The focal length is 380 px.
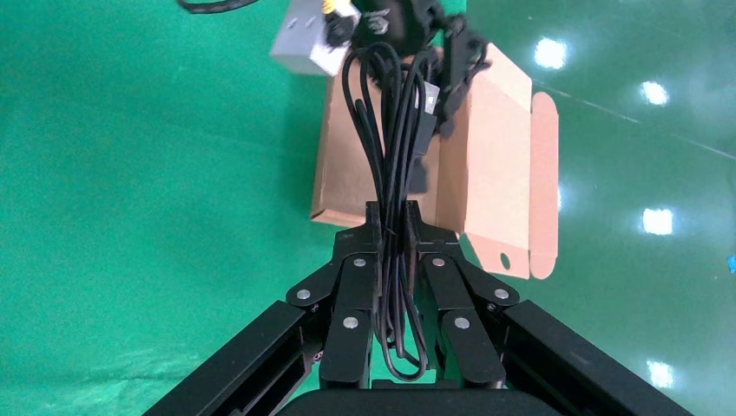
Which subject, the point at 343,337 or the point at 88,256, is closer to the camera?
the point at 343,337

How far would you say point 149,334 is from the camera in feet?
1.101

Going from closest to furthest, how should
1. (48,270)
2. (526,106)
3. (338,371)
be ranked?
(338,371), (48,270), (526,106)

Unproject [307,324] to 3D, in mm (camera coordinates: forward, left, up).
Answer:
(96, 16, -29)

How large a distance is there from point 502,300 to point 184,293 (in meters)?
0.330

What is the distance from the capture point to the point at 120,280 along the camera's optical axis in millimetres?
332

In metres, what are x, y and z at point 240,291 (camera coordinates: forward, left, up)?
(0.370, 0.127, -0.078)

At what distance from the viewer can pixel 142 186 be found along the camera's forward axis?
348 mm

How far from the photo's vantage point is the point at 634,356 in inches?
23.19

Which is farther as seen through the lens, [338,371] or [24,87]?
[24,87]

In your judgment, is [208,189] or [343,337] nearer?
[343,337]

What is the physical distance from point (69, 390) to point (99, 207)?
6.05 inches

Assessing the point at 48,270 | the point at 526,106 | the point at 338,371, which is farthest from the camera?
the point at 526,106

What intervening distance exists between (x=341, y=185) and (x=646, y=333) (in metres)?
0.562

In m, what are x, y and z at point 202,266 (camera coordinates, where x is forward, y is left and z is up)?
(0.359, 0.160, -0.052)

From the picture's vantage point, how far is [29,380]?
0.302 metres

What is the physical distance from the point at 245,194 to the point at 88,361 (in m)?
0.194

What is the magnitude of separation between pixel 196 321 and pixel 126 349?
59 mm

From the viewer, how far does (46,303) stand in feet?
1.020

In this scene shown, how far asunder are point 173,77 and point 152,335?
0.806 ft

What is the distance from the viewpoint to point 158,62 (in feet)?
1.200

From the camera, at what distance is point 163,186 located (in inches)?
13.95

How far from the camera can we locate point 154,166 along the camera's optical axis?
35.3cm
